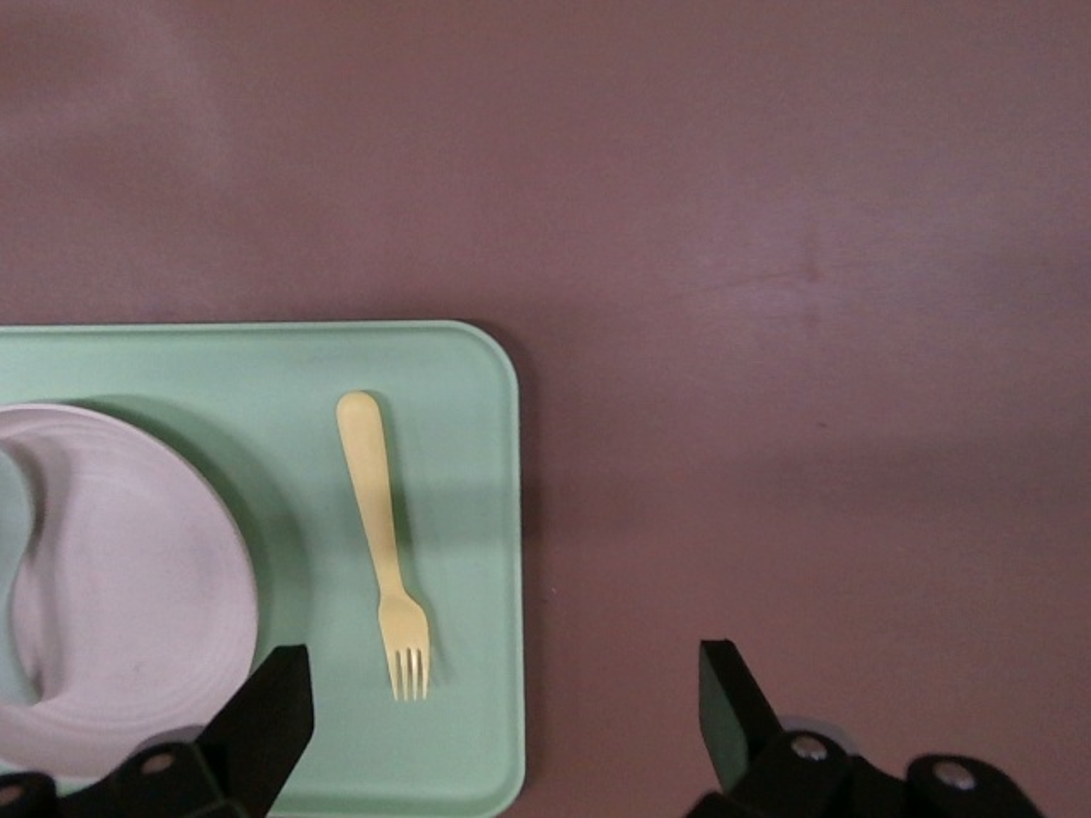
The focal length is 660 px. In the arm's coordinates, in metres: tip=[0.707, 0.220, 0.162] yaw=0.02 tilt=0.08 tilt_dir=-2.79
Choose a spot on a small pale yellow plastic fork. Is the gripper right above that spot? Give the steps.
Small pale yellow plastic fork: at (403, 622)
Spot straight below the gripper: (550, 483)
Offset right in the picture ≈ -0.077 m
Offset up in the picture ≈ -0.072 m
Picture right, in the arm's axes = (cos(yaw), sin(yaw)) = (cos(0.02), sin(0.02)) = (1.000, 0.020)
Picture up, in the arm's axes = (-sin(yaw), cos(yaw)) = (-0.020, 1.000)
Move = offset right × picture right + offset up × picture up = -0.077 × (1.000, 0.020) + (-0.072) × (-0.020, 1.000) = (-0.076, -0.074) m
Target = tip + move = (0.707, 0.220) + (-0.076, -0.074) = (0.631, 0.146) m
Distance to move = √((-0.076)² + (-0.074)²) = 0.106 m
Lined up (within 0.02 m)? 0.106 ≥ 0.02, so no
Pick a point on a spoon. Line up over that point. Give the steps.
Spoon: at (17, 503)
Spot straight below the gripper: (550, 483)
Offset right in the picture ≈ -0.266 m
Offset up in the picture ≈ -0.005 m
Picture right, in the arm's axes = (cos(yaw), sin(yaw)) = (cos(0.02), sin(0.02)) = (1.000, 0.020)
Picture up, in the arm's axes = (-sin(yaw), cos(yaw)) = (-0.020, 1.000)
Move = offset right × picture right + offset up × picture up = -0.266 × (1.000, 0.020) + (-0.005) × (-0.020, 1.000) = (-0.266, -0.010) m
Target = tip + move = (0.707, 0.220) + (-0.266, -0.010) = (0.441, 0.210) m
Distance to move = √((-0.266)² + (-0.010)²) = 0.266 m
Lined up before the move (within 0.02 m)? 0.266 ≥ 0.02, so no
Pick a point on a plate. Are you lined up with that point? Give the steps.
Plate: at (133, 600)
Spot straight below the gripper: (550, 483)
Offset right in the picture ≈ -0.222 m
Offset up in the picture ≈ -0.063 m
Picture right, in the arm's axes = (cos(yaw), sin(yaw)) = (cos(0.02), sin(0.02)) = (1.000, 0.020)
Picture up, in the arm's axes = (-sin(yaw), cos(yaw)) = (-0.020, 1.000)
Move = offset right × picture right + offset up × picture up = -0.222 × (1.000, 0.020) + (-0.063) × (-0.020, 1.000) = (-0.221, -0.067) m
Target = tip + move = (0.707, 0.220) + (-0.221, -0.067) = (0.486, 0.153) m
Distance to move = √((-0.221)² + (-0.067)²) = 0.231 m
Lined up (within 0.02 m)? 0.231 ≥ 0.02, so no
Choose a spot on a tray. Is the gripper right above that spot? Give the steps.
Tray: at (241, 396)
Spot straight below the gripper: (550, 483)
Offset right in the picture ≈ -0.154 m
Offset up in the picture ≈ 0.046 m
Picture right, in the arm's axes = (cos(yaw), sin(yaw)) = (cos(0.02), sin(0.02)) = (1.000, 0.020)
Picture up, in the arm's axes = (-sin(yaw), cos(yaw)) = (-0.020, 1.000)
Move = offset right × picture right + offset up × picture up = -0.154 × (1.000, 0.020) + 0.046 × (-0.020, 1.000) = (-0.155, 0.043) m
Target = tip + move = (0.707, 0.220) + (-0.155, 0.043) = (0.552, 0.263) m
Distance to move = √((-0.155)² + 0.043²) = 0.161 m
Lined up (within 0.02 m)? 0.161 ≥ 0.02, so no
